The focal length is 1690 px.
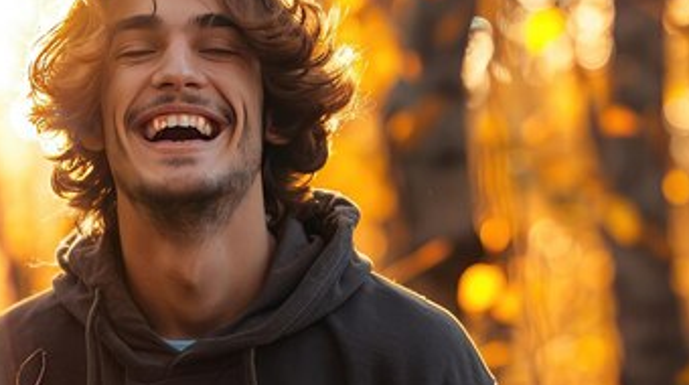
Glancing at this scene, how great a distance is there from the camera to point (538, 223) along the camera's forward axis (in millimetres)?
16723

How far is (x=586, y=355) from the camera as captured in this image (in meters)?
12.4

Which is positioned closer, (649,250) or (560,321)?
(649,250)

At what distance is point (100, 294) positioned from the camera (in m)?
3.39

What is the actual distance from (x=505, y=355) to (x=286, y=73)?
320 centimetres

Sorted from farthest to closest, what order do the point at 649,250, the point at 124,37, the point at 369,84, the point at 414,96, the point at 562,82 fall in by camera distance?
the point at 562,82
the point at 649,250
the point at 369,84
the point at 414,96
the point at 124,37

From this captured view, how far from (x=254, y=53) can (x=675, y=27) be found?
10.7 ft

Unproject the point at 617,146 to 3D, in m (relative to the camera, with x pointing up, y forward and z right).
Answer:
(0.23, 8.62, 1.38)

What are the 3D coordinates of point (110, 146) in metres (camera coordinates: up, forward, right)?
(0.09, 3.44, -0.48)

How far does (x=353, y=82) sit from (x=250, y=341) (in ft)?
2.87

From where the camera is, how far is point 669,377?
747 centimetres

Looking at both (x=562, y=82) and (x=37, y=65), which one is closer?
(x=37, y=65)

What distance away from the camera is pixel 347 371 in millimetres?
3263

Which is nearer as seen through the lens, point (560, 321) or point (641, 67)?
point (641, 67)

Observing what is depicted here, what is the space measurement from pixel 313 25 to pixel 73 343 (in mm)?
886

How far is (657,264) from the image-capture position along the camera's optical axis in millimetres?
7610

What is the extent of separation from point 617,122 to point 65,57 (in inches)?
149

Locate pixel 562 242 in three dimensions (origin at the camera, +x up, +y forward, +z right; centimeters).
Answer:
(-62, 2111, 270)

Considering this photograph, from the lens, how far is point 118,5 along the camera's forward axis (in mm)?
3430

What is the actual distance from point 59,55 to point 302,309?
0.81 metres

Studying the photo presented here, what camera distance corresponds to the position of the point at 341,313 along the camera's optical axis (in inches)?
131

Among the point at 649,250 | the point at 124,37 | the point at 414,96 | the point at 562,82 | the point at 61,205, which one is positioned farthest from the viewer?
the point at 562,82

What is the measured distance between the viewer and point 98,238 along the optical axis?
3600 mm
